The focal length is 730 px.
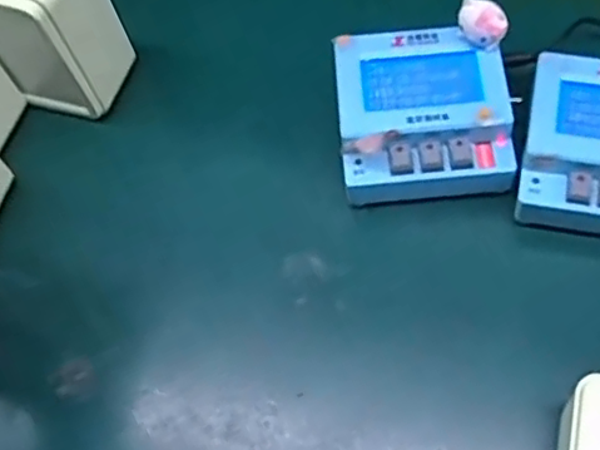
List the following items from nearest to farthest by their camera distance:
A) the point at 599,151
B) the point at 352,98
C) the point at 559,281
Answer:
the point at 599,151 → the point at 352,98 → the point at 559,281

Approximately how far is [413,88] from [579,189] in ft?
0.378

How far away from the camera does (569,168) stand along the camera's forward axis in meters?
0.402

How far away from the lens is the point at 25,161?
0.502m

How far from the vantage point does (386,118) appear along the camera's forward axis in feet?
1.386

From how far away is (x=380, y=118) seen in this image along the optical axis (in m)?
0.423

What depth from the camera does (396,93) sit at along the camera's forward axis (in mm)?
435

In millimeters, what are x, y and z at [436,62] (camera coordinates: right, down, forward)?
(85, -101, 447)

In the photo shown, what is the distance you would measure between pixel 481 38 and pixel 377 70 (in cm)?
6.6

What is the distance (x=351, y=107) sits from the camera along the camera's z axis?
431mm

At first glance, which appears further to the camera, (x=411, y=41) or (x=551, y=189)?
(x=411, y=41)

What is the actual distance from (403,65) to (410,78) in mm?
11

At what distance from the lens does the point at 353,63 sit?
444mm

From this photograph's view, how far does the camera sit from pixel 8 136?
1.602 ft

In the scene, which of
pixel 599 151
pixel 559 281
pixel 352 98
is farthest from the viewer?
pixel 559 281

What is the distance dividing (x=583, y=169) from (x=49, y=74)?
0.350 metres

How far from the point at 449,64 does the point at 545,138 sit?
0.263ft

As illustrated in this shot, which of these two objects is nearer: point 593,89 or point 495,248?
point 593,89

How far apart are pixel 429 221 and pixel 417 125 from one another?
11.0cm

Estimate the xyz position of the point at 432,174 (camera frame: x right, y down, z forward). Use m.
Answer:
(0.079, -0.030, 0.423)

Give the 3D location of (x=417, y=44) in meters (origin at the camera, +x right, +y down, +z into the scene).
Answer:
(0.073, -0.112, 0.447)

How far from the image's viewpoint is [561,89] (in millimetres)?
416

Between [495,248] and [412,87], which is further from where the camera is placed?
[495,248]
